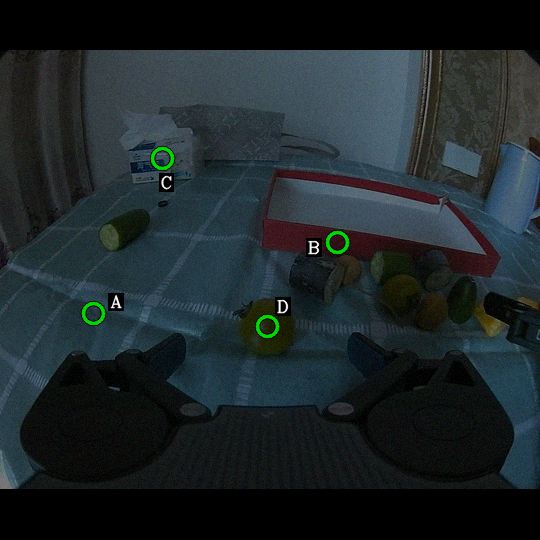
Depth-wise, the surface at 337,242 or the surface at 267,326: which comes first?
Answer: The surface at 267,326
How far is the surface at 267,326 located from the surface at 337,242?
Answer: Around 13.4 centimetres
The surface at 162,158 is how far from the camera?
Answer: Around 40.3 centimetres
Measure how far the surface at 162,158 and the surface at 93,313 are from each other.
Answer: Around 34.1 centimetres
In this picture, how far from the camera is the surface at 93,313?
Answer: Around 17.6 centimetres
